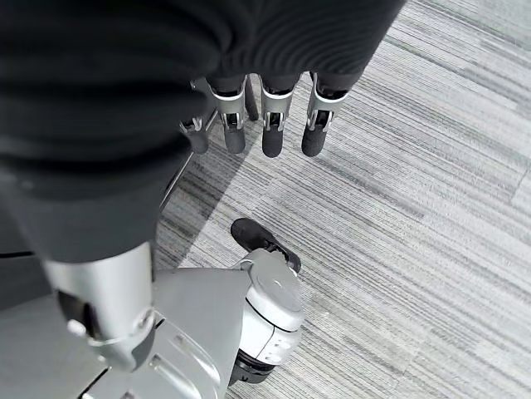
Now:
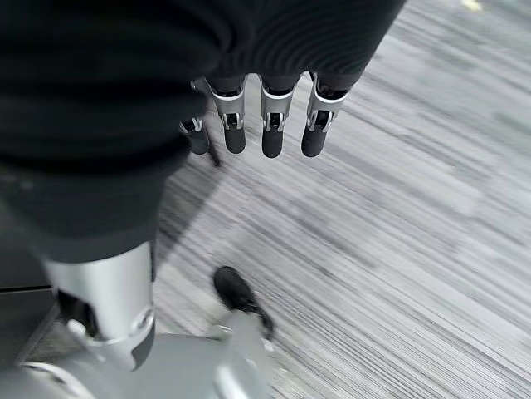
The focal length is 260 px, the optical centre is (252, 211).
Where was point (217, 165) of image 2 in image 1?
[255, 119]
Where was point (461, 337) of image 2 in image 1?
[510, 282]
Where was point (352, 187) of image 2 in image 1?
[400, 132]
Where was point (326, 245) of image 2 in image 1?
[370, 196]
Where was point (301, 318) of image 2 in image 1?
[344, 267]
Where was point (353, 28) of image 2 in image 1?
on the gripper
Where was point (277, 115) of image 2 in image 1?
on the gripper
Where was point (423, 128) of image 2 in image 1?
[484, 59]
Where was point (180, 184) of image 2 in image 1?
[217, 141]
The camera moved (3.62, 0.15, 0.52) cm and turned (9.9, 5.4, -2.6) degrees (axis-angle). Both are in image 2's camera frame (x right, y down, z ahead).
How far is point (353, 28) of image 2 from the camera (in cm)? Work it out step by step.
Same point in image 1: it moves with the camera, so can't triangulate
Depth by eye: about 7.0 cm
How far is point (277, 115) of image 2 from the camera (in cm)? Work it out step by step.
Same point in image 1: it moves with the camera, so can't triangulate
Depth by eye: about 16.2 cm
